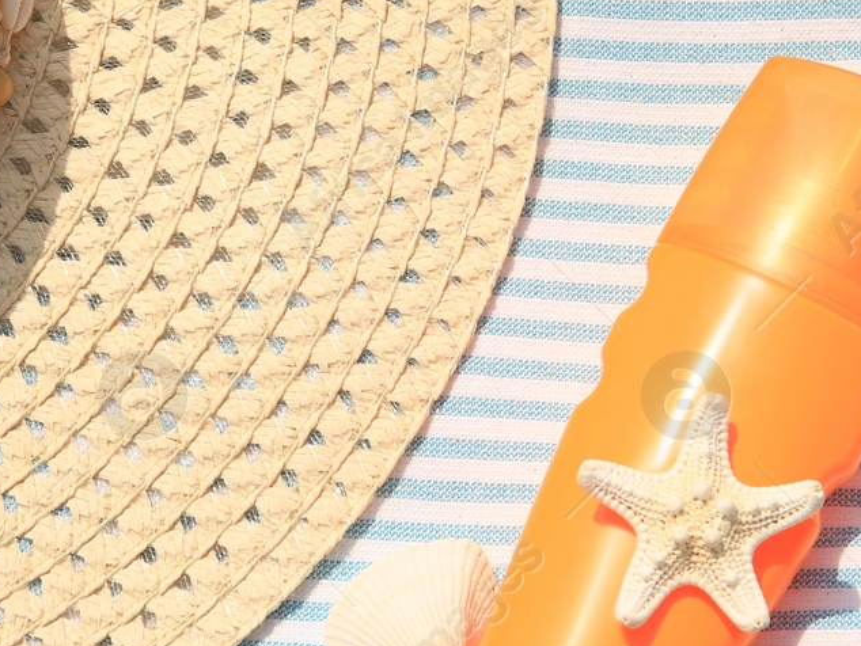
**From where this photo was taken, how far away is the bottle cap, in cm? Reply in plain English.**
The bottle cap is at a depth of 40.1 centimeters.

**the starfish how wide
Give it in cm. Reply in plain English.**
Edge to edge, the starfish spans 5.4 centimeters.

**Estimate, in the real 3D scene, the distance from the bottle cap seen at <839, 194> to the starfish seen at <697, 523>. Give it in cm. Reply in plain English.**
Going straight from the bottle cap seen at <839, 194> to the starfish seen at <697, 523> covers 8.3 centimeters.

